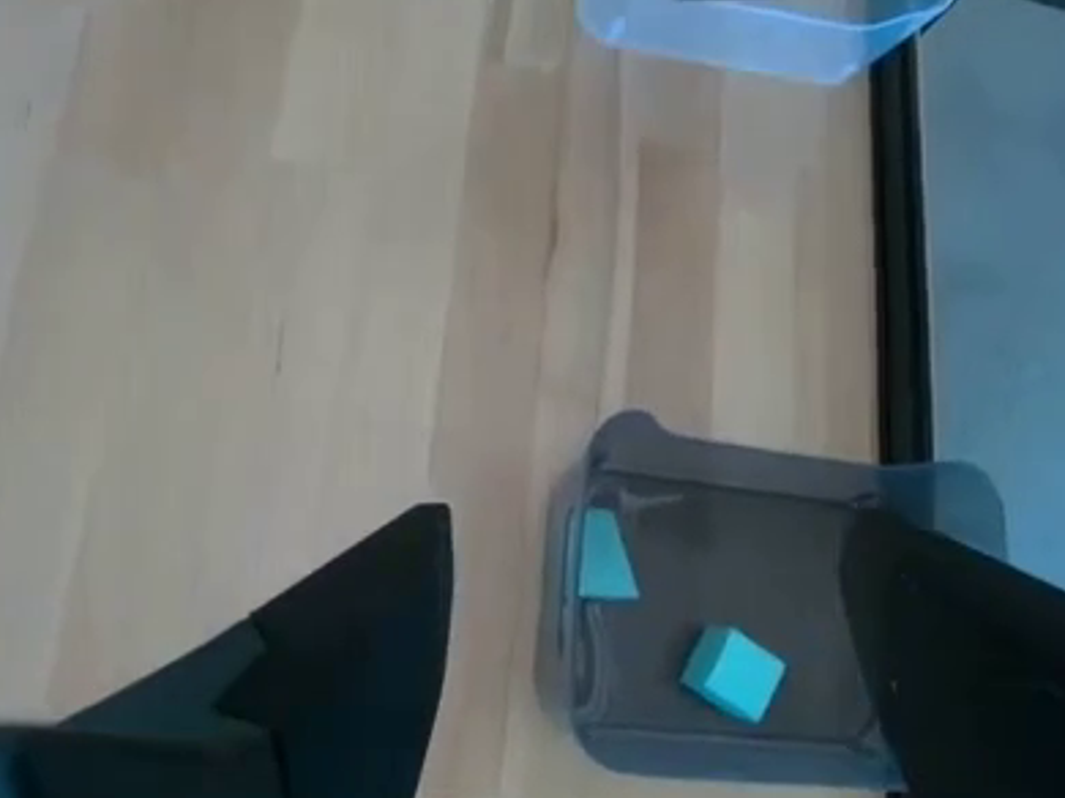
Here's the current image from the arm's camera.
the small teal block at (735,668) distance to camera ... 395 millimetres
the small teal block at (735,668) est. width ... 41 millimetres
